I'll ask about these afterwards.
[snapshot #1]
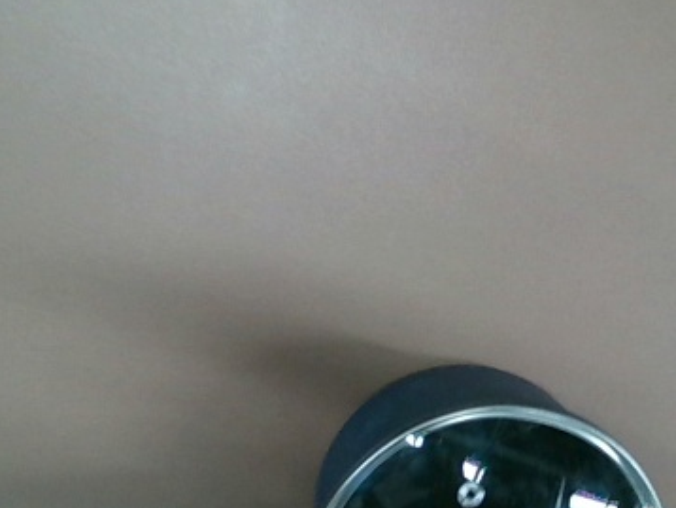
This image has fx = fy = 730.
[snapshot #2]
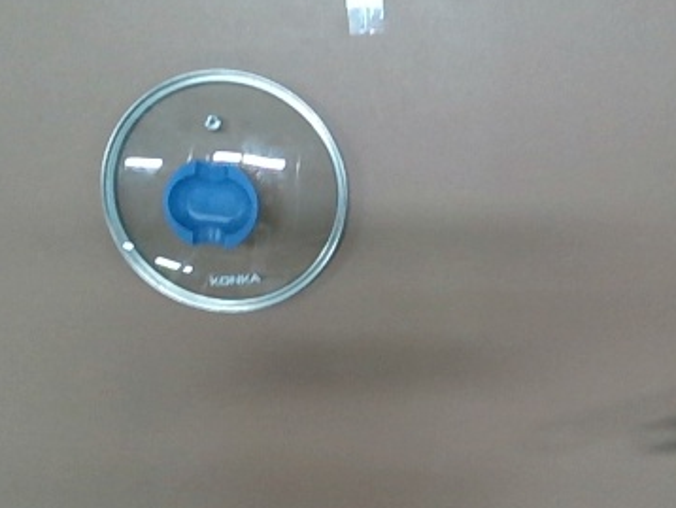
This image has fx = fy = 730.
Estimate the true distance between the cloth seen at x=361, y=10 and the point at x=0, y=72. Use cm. Roughly 25.0 cm
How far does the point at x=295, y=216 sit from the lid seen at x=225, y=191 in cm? Roughly 6.7 cm
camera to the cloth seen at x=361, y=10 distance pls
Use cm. Roughly 50.6 cm
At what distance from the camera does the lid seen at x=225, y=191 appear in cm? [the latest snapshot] Roughly 48.5 cm
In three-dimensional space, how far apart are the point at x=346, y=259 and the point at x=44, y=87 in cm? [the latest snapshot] Roughly 23.9 cm
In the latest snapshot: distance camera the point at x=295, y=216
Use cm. Roughly 53.5 cm
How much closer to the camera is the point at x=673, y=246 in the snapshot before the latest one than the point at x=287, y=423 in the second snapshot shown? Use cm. 17.8 cm
